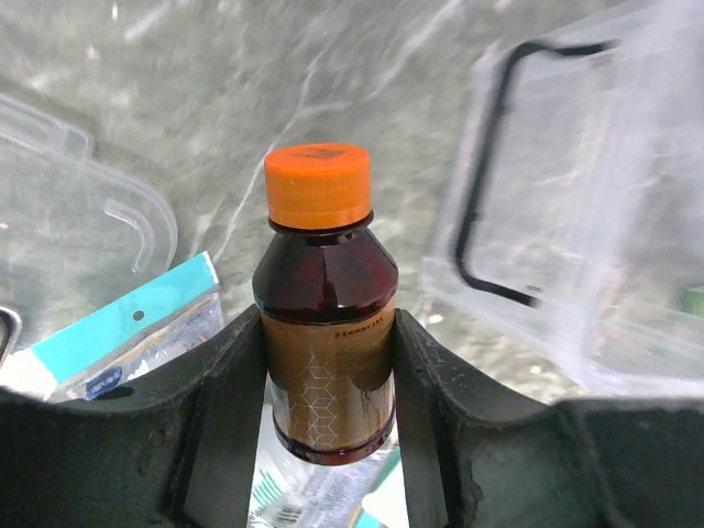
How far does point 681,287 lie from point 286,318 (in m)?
0.422

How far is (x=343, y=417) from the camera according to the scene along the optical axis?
132 millimetres

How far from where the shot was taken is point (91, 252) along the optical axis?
0.658 feet

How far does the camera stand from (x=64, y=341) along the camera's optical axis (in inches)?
6.66

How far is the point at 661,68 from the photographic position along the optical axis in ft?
0.488

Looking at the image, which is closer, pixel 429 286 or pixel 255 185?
pixel 255 185

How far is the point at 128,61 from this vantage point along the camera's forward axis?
0.625 feet

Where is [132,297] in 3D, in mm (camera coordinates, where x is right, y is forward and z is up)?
(-93, 183, -13)

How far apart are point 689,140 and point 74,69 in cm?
43.2

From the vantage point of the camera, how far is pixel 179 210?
8.34 inches

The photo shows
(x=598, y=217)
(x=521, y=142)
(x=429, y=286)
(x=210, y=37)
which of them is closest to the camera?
(x=598, y=217)

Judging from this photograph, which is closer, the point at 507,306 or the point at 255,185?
the point at 507,306

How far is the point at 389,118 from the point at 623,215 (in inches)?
5.34

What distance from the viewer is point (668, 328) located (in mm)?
396

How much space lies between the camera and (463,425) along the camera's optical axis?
0.062m

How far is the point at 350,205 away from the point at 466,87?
0.626 feet

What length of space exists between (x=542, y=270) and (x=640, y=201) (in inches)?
9.39

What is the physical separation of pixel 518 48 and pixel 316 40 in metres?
0.100

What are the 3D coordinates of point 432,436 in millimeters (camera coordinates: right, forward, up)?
(15, 76, -30)

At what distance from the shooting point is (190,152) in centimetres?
20.8

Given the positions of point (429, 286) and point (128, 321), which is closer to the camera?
point (128, 321)

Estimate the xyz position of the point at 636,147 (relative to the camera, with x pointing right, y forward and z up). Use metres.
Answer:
(0.101, 0.151, 0.042)

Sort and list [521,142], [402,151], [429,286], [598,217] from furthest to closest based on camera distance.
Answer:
[429,286] → [402,151] → [521,142] → [598,217]
